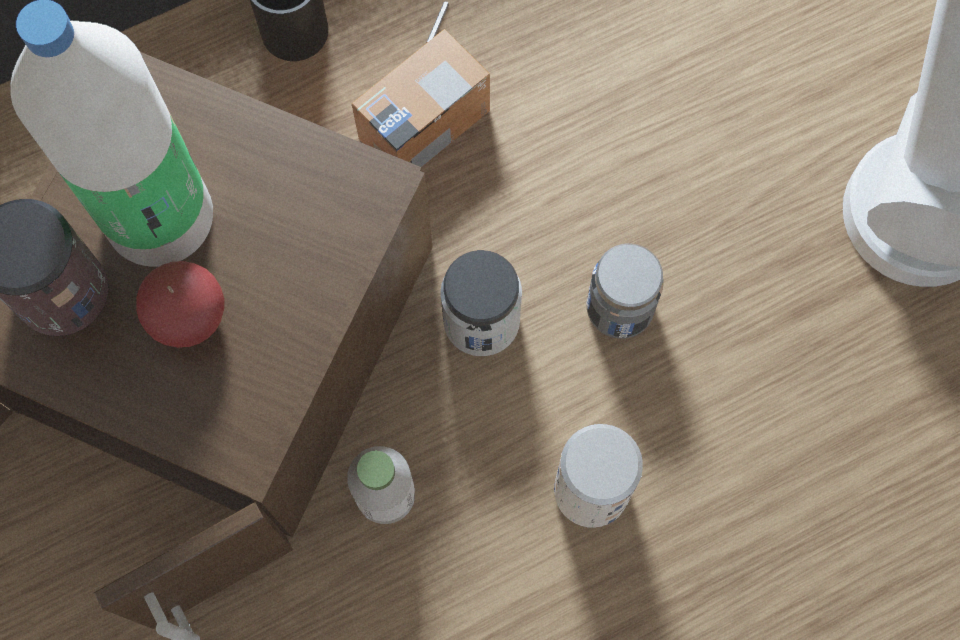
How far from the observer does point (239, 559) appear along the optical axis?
1140 millimetres

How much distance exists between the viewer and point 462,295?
1.184 meters

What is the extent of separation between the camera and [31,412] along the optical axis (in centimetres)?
125.3

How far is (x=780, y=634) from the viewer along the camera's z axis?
47.27 inches

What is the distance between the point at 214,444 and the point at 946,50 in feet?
2.012

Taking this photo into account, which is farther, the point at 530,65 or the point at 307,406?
the point at 530,65

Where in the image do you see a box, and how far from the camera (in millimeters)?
[424,102], 1267 millimeters

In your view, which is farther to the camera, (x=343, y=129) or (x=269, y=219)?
(x=343, y=129)

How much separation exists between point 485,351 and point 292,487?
0.726ft

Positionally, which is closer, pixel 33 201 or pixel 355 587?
pixel 33 201

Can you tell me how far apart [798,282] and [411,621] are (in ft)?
1.535

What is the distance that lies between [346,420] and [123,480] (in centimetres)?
20.4

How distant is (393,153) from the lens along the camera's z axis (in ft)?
4.169

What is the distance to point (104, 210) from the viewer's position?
1006mm

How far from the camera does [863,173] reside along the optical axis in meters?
1.290

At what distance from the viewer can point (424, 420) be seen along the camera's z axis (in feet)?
4.128

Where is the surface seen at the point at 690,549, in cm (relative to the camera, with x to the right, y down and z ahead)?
(18.3, 20.0, 122.3)

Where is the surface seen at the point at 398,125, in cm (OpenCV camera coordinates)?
(-7.3, -17.5, 126.0)
